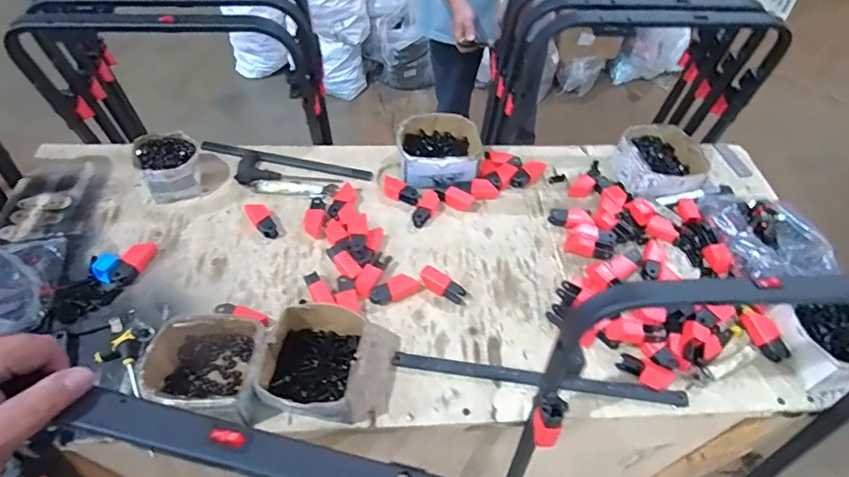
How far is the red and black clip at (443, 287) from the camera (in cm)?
85.4
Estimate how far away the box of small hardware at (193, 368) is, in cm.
71.6
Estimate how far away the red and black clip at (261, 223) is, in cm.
93.0
